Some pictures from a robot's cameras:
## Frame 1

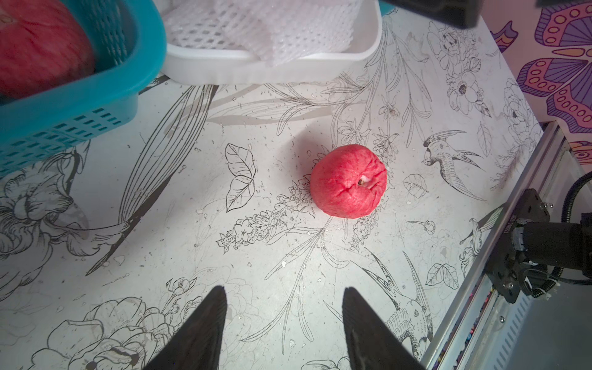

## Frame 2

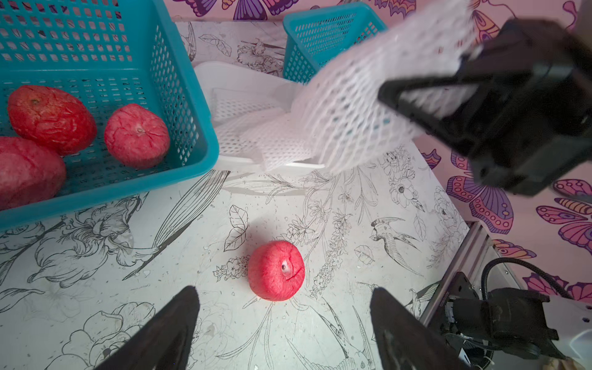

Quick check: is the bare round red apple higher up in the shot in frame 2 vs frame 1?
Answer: no
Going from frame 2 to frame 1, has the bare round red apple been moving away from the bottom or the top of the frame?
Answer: the bottom
